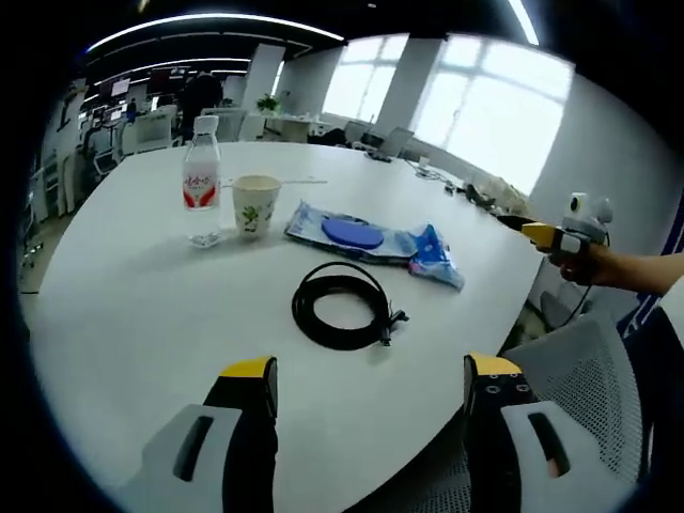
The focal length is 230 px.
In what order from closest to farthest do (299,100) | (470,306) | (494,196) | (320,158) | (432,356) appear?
1. (432,356)
2. (470,306)
3. (320,158)
4. (494,196)
5. (299,100)

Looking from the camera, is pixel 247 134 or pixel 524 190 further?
pixel 247 134

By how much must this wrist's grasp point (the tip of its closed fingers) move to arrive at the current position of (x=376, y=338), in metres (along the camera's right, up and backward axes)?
(0.016, -0.029, -0.109)

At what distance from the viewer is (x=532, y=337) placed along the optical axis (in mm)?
1432

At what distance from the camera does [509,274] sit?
0.494m

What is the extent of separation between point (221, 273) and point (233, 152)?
0.676 meters

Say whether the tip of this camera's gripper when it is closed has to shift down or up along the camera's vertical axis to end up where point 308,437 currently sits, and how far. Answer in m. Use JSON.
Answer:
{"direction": "down", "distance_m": 0.086}

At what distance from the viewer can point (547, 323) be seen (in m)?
0.969

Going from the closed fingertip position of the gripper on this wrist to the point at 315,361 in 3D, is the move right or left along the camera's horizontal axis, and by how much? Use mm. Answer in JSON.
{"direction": "left", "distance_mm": 43}

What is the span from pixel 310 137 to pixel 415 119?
1.347 metres

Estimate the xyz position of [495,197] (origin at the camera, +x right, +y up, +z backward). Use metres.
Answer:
(0.900, 0.460, -1.322)

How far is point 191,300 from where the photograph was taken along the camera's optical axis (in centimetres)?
19.3

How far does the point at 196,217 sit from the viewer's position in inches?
9.05

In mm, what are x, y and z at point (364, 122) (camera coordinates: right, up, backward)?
(8, 2273, -3122)

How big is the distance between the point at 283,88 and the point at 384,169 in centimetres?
576.6

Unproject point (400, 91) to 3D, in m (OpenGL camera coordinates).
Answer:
(0.493, 2.383, -2.428)

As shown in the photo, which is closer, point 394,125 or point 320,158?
point 320,158

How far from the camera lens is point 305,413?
0.497 ft

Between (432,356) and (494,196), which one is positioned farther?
(494,196)

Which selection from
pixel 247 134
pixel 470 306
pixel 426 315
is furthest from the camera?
pixel 247 134

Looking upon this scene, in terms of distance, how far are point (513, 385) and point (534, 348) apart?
0.234m

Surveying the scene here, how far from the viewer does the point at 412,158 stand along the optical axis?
2.328m

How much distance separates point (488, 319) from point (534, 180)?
86.70 inches

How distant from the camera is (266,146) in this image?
816mm

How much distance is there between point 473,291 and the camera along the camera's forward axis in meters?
0.377

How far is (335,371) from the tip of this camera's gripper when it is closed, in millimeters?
88
